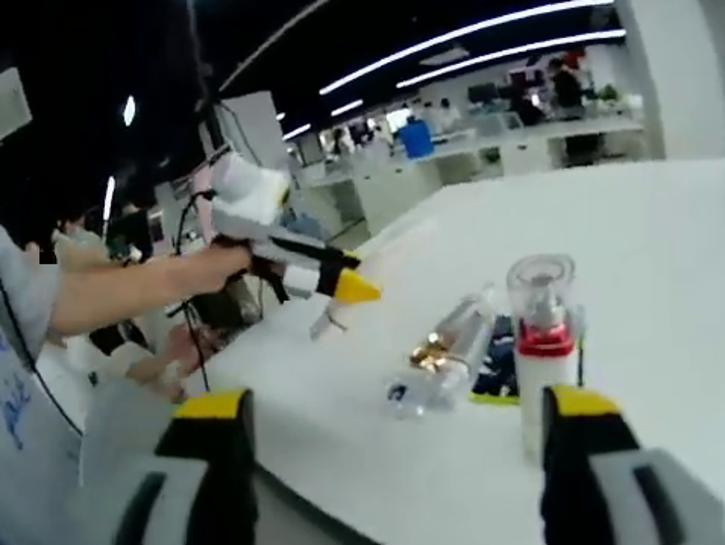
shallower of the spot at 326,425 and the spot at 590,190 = spot at 326,425
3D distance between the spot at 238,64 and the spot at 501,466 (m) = 4.50
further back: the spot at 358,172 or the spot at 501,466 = spot at 358,172
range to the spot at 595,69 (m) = 3.28
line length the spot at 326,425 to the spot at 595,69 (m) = 5.84
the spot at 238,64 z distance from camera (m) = 3.25
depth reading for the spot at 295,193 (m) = 3.80
